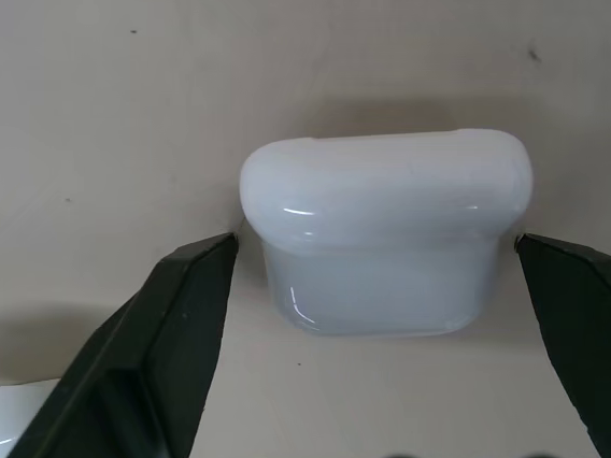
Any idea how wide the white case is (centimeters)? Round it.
4
